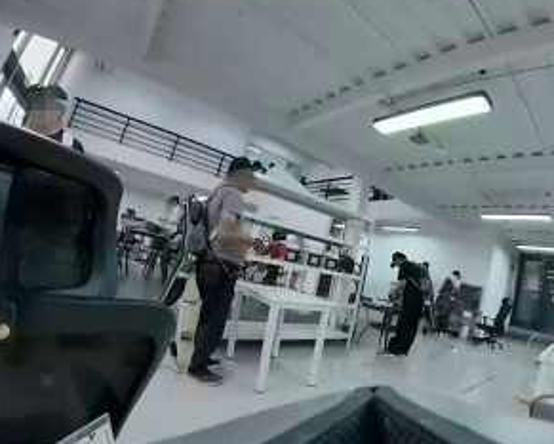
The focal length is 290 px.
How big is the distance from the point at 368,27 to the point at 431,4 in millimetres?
547

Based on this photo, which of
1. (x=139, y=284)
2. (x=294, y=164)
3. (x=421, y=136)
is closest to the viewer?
(x=421, y=136)

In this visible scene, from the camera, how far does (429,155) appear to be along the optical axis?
3.566 metres

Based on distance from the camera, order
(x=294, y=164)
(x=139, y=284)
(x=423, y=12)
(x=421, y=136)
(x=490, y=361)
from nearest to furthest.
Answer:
(x=423, y=12)
(x=421, y=136)
(x=490, y=361)
(x=139, y=284)
(x=294, y=164)

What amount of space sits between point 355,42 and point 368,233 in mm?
2472

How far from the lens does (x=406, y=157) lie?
3881 mm

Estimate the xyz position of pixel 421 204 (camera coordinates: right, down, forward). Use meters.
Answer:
(2.329, -0.317, 4.270)

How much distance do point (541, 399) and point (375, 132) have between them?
3.787 m

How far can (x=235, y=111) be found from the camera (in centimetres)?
362.8

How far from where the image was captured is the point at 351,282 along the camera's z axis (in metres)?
3.854

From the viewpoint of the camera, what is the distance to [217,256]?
2.156 metres

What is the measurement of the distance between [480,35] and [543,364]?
2308 mm

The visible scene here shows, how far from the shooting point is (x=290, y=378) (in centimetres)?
234.6

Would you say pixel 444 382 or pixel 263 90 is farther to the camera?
pixel 263 90

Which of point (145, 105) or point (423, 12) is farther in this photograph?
point (145, 105)

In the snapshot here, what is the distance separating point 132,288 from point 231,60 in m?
3.128

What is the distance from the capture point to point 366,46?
2203 mm

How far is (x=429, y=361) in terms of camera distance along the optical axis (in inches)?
118.16

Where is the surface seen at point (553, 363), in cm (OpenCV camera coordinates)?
(149.0, 79.2, 99.5)

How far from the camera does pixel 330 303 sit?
2.375m

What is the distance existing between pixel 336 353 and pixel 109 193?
3330mm

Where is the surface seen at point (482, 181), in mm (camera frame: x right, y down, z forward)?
(3019, -674, 3556)

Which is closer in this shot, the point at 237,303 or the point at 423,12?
the point at 423,12
